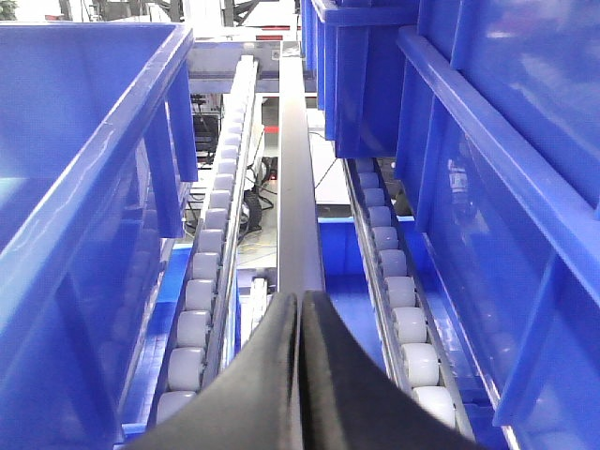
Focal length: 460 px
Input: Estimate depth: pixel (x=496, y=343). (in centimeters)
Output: Looks like 29.5 centimeters.
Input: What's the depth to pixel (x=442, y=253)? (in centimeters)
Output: Somewhere near 38.9 centimeters.
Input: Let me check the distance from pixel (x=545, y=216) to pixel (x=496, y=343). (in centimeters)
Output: Just about 13.1 centimeters.
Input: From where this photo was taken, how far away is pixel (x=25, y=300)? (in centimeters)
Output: 15.2 centimeters from the camera.
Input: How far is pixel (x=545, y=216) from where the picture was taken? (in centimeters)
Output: It's about 19.5 centimeters away.
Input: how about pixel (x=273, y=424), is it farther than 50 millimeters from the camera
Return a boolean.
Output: true
